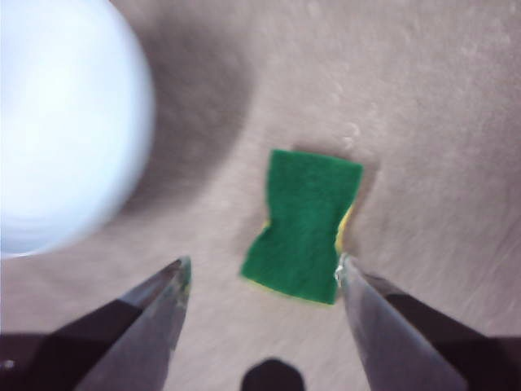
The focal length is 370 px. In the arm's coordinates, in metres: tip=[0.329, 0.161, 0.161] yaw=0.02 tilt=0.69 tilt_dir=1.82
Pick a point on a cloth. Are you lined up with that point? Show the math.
Cloth: pixel (305, 226)
Going straight down, the gripper lands at: (296, 284)
Offset right in the image: about 0.007 m
Offset up in the image: about 0.038 m
Image right, in the arm's axes = (cos(yaw), sin(yaw)) = (cos(0.02), sin(0.02)) = (1.000, 0.020)
Image up, in the arm's axes = (-sin(yaw), cos(yaw)) = (-0.020, 1.000)
Move = offset right * image right + offset up * image up = 0.007 * (1.000, 0.020) + 0.038 * (-0.020, 1.000) = (0.006, 0.038) m
Target = tip + move = (0.329, 0.161) + (0.006, 0.038) = (0.335, 0.199) m
Distance to move = sqrt(0.006^2 + 0.038^2) = 0.038 m
Lined up (within 0.02 m)? 0.038 >= 0.02, so no
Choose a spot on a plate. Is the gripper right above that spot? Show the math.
Plate: pixel (65, 123)
Going straight down, the gripper lands at: (296, 284)
Offset right in the image: about -0.207 m
Offset up in the image: about 0.142 m
Image right, in the arm's axes = (cos(yaw), sin(yaw)) = (cos(0.02), sin(0.02)) = (1.000, 0.020)
Image up, in the arm's axes = (-sin(yaw), cos(yaw)) = (-0.020, 1.000)
Move = offset right * image right + offset up * image up = -0.207 * (1.000, 0.020) + 0.142 * (-0.020, 1.000) = (-0.210, 0.138) m
Target = tip + move = (0.329, 0.161) + (-0.210, 0.138) = (0.119, 0.299) m
Distance to move = sqrt((-0.210)^2 + 0.138^2) = 0.251 m
Lined up (within 0.02 m)? 0.251 >= 0.02, so no
